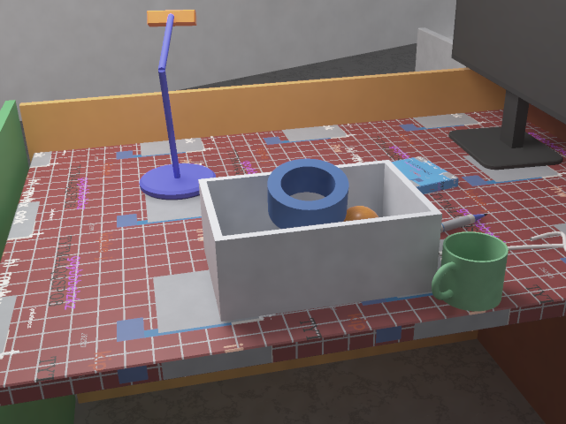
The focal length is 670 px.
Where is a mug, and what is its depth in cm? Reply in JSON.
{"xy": [470, 276], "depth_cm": 86.6}
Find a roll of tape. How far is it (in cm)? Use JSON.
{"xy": [307, 181], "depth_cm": 97.6}
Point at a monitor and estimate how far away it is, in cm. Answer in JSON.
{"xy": [517, 64], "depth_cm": 132.0}
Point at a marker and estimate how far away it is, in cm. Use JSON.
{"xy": [460, 222], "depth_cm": 109.3}
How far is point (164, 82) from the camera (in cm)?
113.6
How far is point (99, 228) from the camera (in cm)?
112.8
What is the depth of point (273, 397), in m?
1.768
